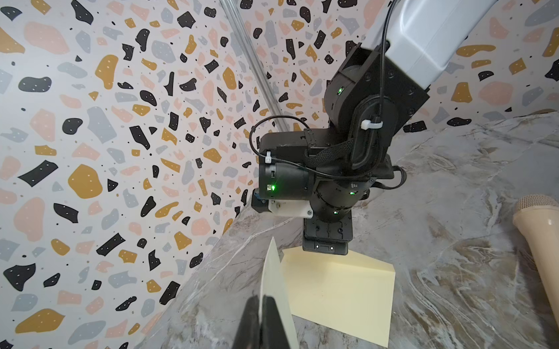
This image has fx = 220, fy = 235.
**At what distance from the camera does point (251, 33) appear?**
77.5cm

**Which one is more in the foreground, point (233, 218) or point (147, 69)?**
point (147, 69)

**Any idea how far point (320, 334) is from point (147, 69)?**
65.5cm

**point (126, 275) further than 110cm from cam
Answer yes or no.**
no

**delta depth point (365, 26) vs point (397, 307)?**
29.5cm

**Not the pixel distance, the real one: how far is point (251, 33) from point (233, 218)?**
59.3cm

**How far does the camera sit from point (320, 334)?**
34.6cm

